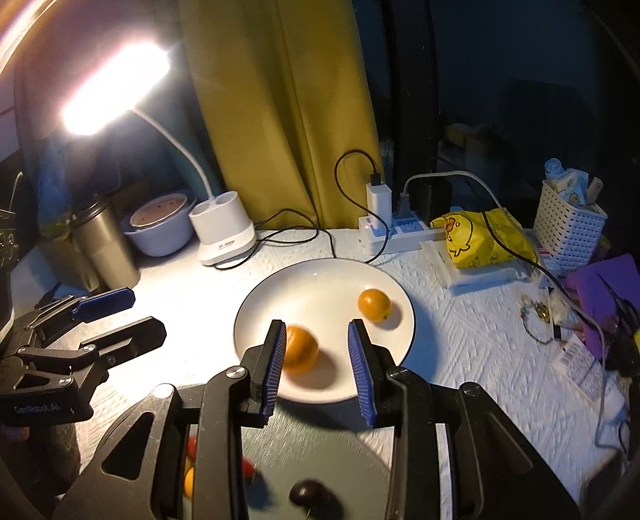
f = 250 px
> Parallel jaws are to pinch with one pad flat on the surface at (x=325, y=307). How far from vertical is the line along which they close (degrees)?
About 3 degrees.
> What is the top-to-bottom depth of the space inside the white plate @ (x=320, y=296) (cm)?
About 2.3 centimetres.
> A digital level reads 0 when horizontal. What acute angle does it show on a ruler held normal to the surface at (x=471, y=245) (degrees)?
About 32 degrees.
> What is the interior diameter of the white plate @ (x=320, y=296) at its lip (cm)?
About 16.5 centimetres.
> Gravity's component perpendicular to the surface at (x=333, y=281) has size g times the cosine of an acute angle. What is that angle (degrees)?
About 30 degrees.
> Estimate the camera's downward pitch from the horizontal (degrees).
About 37 degrees.
